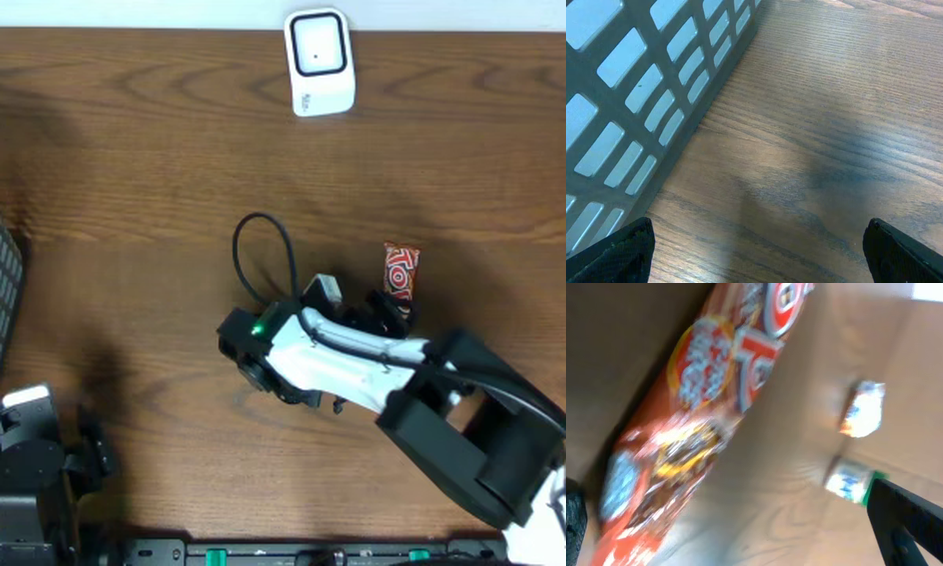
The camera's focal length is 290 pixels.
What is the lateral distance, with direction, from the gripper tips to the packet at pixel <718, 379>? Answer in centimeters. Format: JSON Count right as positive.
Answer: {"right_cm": 0.1}
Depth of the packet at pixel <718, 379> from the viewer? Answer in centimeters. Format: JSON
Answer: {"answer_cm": 10.7}
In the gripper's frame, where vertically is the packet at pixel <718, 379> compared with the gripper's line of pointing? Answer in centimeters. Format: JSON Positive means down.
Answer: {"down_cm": -3.5}
